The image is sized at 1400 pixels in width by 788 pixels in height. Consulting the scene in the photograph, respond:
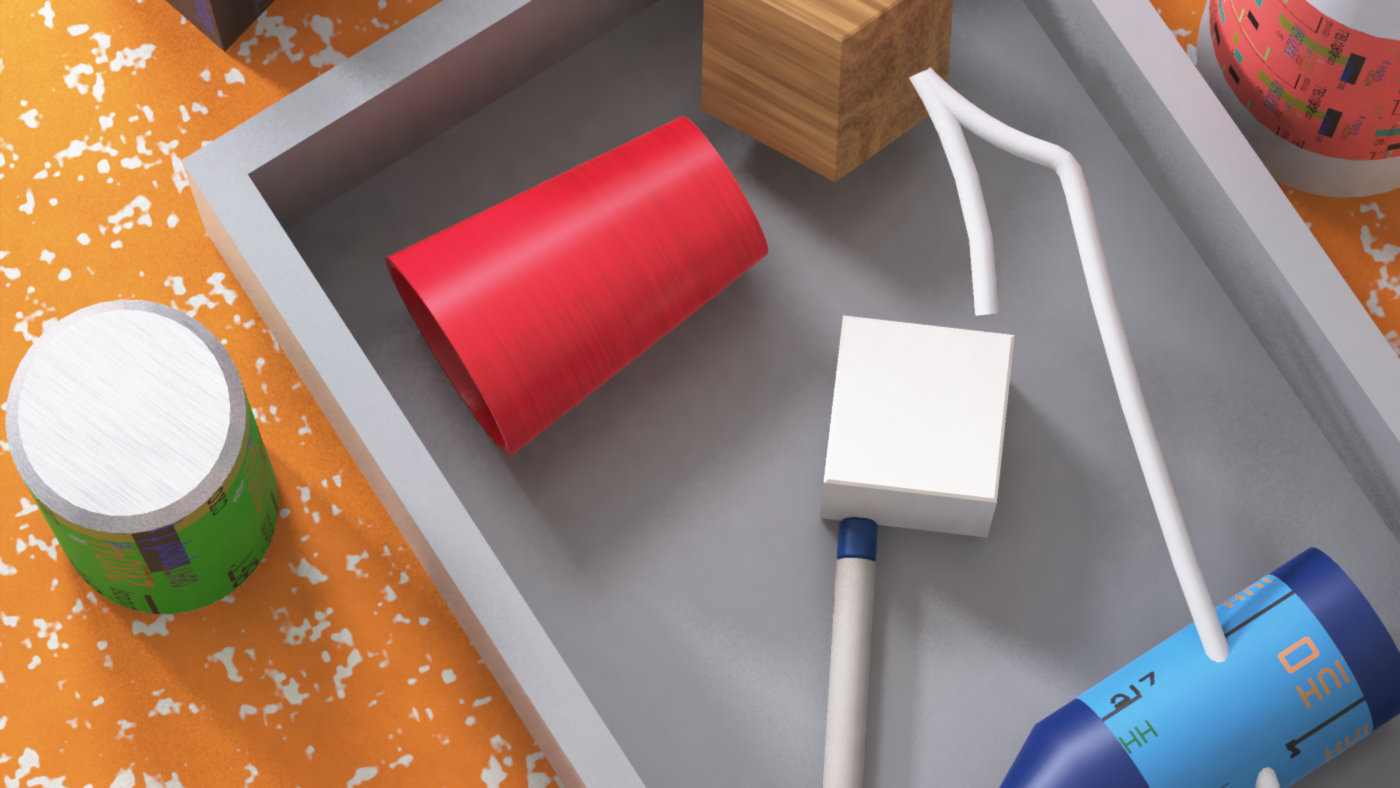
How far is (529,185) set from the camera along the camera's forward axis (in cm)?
153.6

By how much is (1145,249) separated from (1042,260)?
0.031 metres

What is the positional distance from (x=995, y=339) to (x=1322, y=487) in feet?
0.380

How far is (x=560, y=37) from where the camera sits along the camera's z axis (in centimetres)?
152.3

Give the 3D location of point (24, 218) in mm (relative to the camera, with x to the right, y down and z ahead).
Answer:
(-203, -53, 1536)

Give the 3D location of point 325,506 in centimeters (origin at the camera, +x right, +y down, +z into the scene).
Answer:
(-11.1, 3.3, 151.5)

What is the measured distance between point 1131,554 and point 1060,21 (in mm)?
160

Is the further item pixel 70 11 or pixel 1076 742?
pixel 70 11

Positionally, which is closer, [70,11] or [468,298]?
[468,298]

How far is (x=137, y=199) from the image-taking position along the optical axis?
153.7 centimetres

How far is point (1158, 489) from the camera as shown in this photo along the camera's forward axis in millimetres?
1449

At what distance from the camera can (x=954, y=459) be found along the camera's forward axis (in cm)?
146.5

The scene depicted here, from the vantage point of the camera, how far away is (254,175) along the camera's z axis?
1466 millimetres

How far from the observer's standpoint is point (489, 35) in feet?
4.855

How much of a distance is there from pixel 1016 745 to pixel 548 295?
0.630ft

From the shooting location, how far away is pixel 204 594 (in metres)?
1.488
